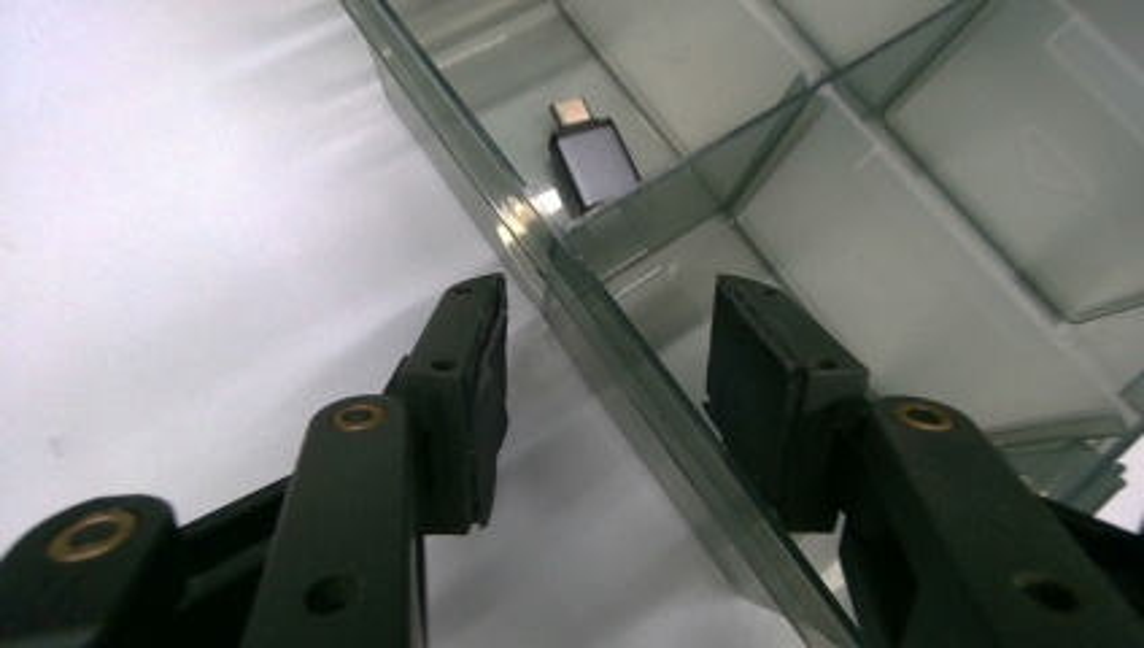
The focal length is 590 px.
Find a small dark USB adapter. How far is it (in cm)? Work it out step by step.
Position in the image: (594, 160)
Edge pixels: (554, 167), (619, 134)
Size in the image = √((619 - 554)² + (167 - 134)²) = 73 px
Real size ≈ 1.5 cm
Distance from the camera = focal length × real size / size in the image = 590 × 1.5 / 73 = 12.1 cm
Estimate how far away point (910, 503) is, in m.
0.05
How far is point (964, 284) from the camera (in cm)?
8.5
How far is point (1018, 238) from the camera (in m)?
0.12
